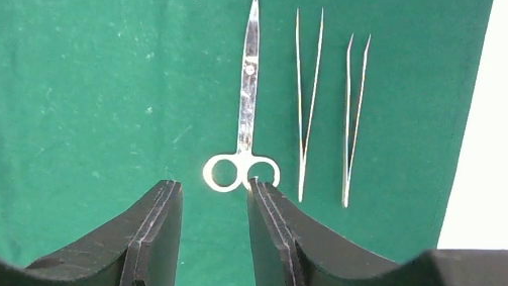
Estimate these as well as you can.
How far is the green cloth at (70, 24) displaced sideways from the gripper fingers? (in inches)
It comes to 3.7 in left.
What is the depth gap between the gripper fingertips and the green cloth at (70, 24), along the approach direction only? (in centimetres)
Something like 14.6 cm.
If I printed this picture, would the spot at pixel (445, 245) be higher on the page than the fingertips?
No.
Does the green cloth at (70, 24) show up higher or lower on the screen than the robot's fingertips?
In the shot, the green cloth at (70, 24) appears higher than the robot's fingertips.
